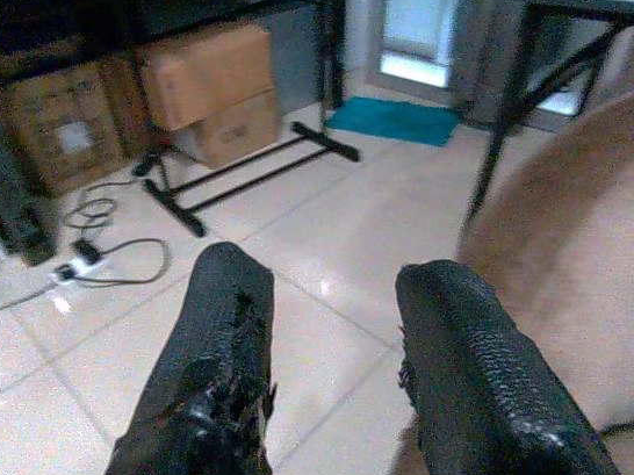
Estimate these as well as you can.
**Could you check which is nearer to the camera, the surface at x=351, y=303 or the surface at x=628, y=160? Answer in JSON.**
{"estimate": "surface at x=628, y=160"}

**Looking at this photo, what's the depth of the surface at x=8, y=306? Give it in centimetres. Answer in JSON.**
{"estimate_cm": 115.5}

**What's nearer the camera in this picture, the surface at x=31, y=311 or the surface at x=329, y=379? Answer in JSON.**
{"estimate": "surface at x=329, y=379"}

